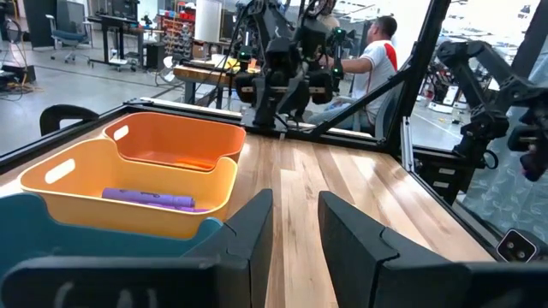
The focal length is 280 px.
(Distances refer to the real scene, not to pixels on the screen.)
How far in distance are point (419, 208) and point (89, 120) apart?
717 mm

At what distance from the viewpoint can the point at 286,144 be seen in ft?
2.399

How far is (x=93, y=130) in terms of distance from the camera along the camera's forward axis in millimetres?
598

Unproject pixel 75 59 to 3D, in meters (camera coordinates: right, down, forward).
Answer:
(-3.040, -1.467, 4.153)

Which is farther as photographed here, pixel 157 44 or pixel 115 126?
pixel 157 44

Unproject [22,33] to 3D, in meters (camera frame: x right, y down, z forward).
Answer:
(-3.158, -1.525, 3.422)

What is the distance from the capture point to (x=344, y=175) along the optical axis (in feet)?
1.983

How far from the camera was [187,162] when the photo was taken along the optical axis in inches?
21.28

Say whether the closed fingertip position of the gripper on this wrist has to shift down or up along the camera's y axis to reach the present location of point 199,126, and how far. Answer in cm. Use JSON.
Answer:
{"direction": "up", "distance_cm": 7.7}

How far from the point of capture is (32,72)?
298.4 centimetres

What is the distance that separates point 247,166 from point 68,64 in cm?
469.9

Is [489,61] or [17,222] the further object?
[489,61]

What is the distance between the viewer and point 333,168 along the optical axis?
635 mm

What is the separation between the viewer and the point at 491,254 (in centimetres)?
41.4

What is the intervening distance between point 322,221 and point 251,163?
0.488m

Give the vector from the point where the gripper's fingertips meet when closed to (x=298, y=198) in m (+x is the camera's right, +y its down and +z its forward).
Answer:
(0.028, 0.055, 0.371)

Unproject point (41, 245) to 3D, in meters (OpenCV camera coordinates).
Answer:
(-0.227, 0.087, 0.265)

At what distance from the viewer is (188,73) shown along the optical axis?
126.3 centimetres

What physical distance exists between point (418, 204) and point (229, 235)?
556 mm

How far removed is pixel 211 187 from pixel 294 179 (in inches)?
7.51

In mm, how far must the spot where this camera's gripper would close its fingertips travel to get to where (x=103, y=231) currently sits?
245

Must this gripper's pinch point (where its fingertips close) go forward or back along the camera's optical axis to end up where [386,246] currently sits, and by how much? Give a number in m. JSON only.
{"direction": "back", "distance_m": 0.046}

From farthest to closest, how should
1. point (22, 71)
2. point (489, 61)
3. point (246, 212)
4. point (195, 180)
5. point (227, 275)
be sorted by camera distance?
point (22, 71) > point (489, 61) > point (195, 180) > point (246, 212) > point (227, 275)

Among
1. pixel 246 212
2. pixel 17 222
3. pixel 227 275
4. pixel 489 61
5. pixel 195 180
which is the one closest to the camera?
pixel 227 275

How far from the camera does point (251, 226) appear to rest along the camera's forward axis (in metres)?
0.073

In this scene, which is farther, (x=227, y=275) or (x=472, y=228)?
(x=472, y=228)

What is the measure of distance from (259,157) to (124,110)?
41.1 cm
